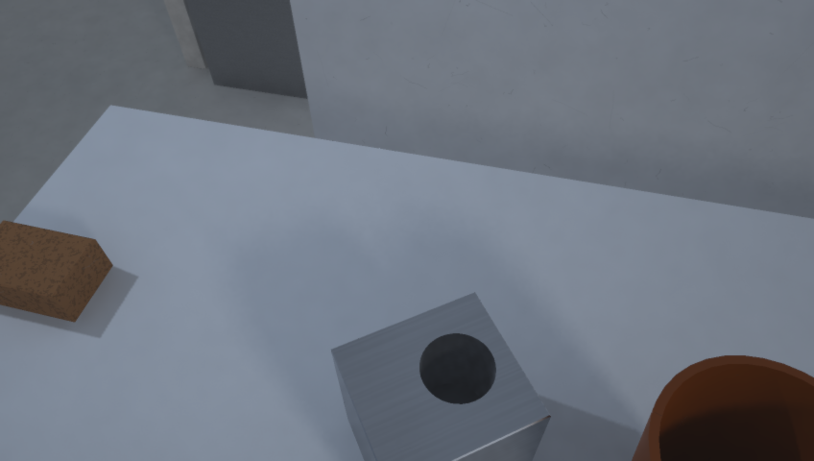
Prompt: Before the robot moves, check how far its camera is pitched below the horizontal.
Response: 51°.

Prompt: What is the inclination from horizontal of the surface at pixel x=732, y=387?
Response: 84°.

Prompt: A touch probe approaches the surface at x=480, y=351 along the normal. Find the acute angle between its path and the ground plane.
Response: 0°.

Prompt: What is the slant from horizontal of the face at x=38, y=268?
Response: 0°.

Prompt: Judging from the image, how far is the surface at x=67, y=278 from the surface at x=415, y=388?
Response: 197 mm.

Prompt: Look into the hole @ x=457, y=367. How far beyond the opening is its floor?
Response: 45 mm.

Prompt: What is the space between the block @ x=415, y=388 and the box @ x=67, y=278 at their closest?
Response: 155 mm.

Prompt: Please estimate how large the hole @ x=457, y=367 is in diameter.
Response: 28 mm.

